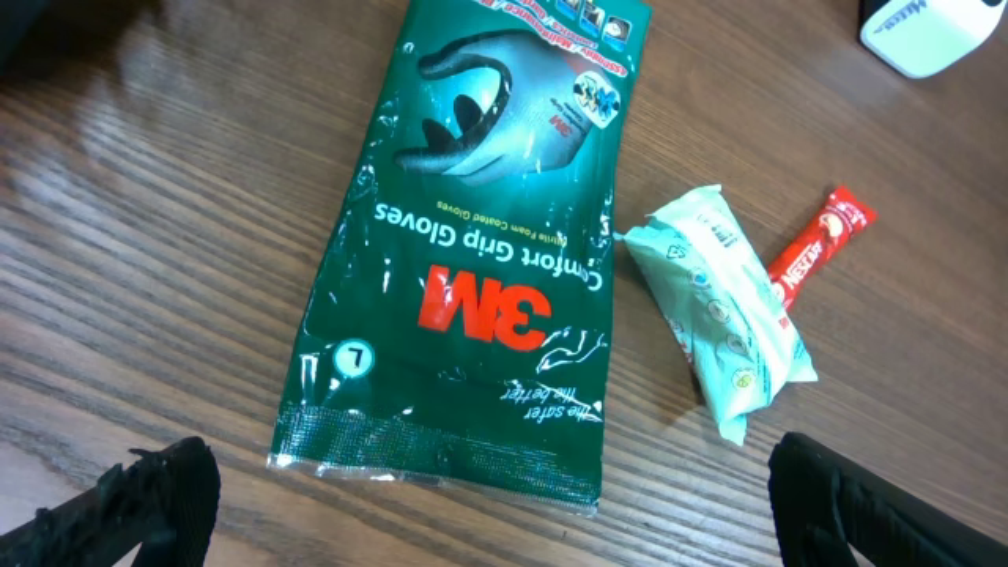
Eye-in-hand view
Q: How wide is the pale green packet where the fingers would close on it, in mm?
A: I'd put it at 52 mm.
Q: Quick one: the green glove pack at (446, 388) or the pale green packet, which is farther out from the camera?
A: The more distant is the pale green packet.
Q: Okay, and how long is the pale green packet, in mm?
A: About 112 mm.
